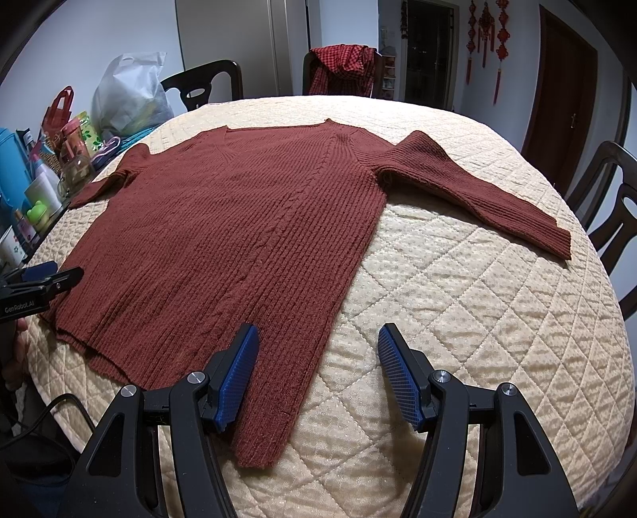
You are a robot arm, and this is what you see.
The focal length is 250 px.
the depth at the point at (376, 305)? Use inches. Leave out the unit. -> 5.2
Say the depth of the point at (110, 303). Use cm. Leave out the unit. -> 13.0
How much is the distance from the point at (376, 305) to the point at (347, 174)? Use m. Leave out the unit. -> 0.123
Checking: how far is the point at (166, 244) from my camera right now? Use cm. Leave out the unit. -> 16.3
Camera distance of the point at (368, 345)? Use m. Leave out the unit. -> 0.117
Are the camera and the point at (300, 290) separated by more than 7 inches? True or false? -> false
